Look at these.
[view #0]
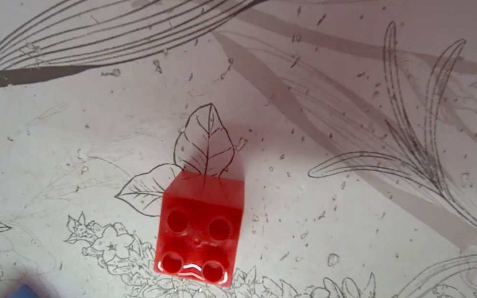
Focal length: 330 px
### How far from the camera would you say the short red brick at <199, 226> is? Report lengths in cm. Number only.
12.5

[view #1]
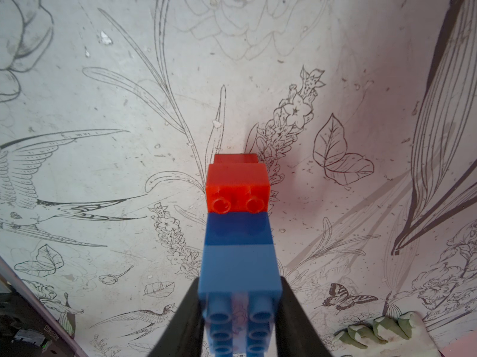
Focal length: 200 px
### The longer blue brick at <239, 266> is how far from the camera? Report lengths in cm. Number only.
8.5

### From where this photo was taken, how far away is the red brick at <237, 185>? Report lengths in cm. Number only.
10.1

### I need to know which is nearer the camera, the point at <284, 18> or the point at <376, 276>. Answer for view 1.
point at <284, 18>

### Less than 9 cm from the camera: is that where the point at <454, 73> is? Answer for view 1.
No

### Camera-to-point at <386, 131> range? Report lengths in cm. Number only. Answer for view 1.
14.7

